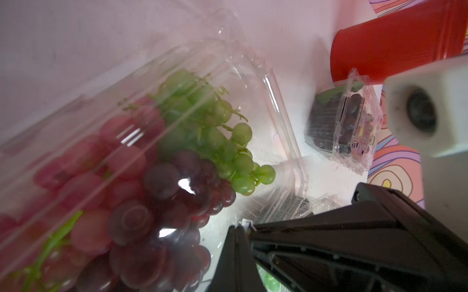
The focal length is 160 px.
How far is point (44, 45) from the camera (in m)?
0.09
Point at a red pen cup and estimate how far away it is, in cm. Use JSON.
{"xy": [395, 38], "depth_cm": 24.4}
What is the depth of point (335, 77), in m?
0.32
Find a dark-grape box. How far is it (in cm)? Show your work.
Position in the image: (344, 121)
Edges: (335, 160), (357, 70)
Size in pixels = √((357 - 335)² + (160 - 70)²) = 93 px
True size ≈ 13.6 cm
Distance from the camera = focal length × true size / size in pixels = 160 × 13.6 / 93 = 23.4 cm
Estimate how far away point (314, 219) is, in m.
0.10
